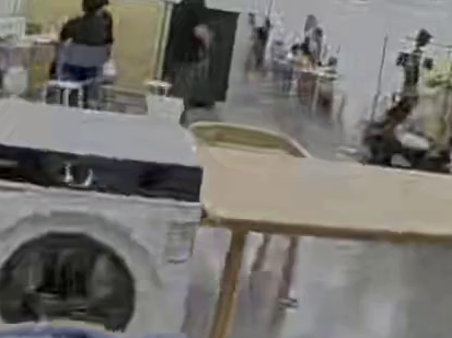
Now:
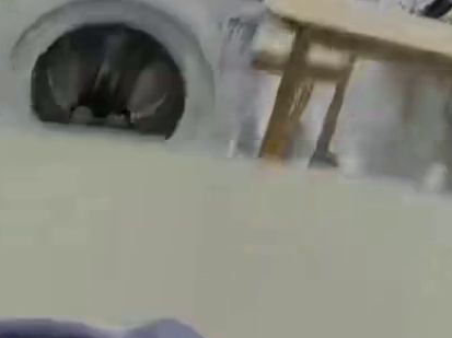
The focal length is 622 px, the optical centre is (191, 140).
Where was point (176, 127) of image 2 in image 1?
[129, 317]
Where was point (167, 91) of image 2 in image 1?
[119, 277]
